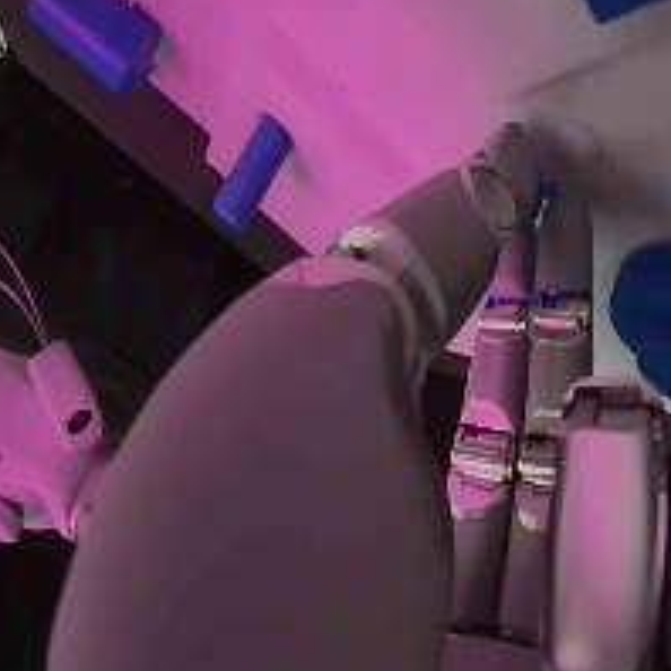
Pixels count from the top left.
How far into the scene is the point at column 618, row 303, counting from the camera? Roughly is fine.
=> roughly 0.13 meters
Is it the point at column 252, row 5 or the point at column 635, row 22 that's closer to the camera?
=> the point at column 635, row 22
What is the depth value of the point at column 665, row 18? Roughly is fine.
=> roughly 0.06 meters
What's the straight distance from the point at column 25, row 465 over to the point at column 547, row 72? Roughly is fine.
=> roughly 0.33 meters
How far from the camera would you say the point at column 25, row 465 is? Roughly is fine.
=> roughly 0.26 meters
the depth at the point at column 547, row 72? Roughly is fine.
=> roughly 0.09 meters
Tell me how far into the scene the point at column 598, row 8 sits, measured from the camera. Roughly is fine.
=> roughly 0.05 meters
